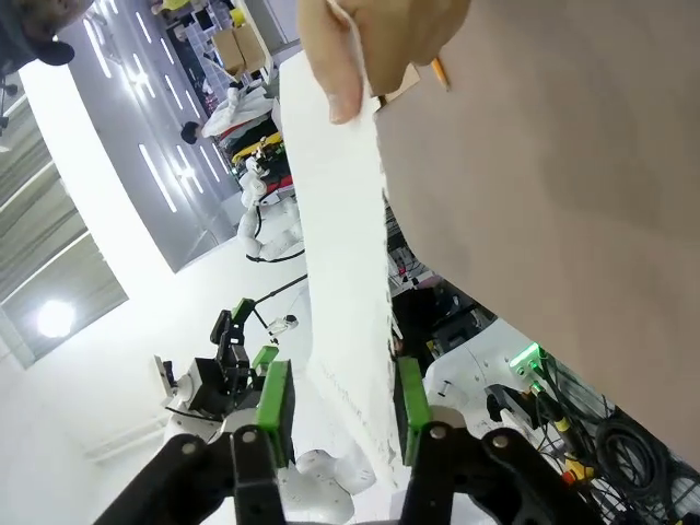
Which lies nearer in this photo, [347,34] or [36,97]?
[347,34]

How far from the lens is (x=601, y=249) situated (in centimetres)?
26.7

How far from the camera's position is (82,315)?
368.2 centimetres

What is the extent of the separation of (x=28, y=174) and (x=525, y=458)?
4754 mm

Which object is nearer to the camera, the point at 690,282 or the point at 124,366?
the point at 690,282

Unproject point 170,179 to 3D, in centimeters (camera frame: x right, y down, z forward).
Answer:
(-219.4, -112.9, 444.3)

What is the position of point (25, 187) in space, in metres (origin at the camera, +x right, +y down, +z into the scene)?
(-3.475, -0.908, 3.178)

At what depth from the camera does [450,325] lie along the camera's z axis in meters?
3.022

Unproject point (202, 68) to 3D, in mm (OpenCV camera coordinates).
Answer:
(-2135, -2970, 4998)

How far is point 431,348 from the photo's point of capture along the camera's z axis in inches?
119.14

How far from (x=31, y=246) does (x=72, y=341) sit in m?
1.160

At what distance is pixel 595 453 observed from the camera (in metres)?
0.653

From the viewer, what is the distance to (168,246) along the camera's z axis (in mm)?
4022

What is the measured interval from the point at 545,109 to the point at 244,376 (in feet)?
1.595

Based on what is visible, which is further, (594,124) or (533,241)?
(533,241)

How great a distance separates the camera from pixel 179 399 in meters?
0.504

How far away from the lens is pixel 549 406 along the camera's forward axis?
0.720m

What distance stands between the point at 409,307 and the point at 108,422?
11.851ft

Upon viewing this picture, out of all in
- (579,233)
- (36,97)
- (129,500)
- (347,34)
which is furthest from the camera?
(36,97)

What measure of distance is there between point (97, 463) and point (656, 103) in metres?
5.353

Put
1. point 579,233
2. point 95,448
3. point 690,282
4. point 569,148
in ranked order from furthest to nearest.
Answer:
point 95,448
point 579,233
point 569,148
point 690,282

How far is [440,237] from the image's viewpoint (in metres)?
0.654

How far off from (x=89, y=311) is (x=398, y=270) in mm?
3345
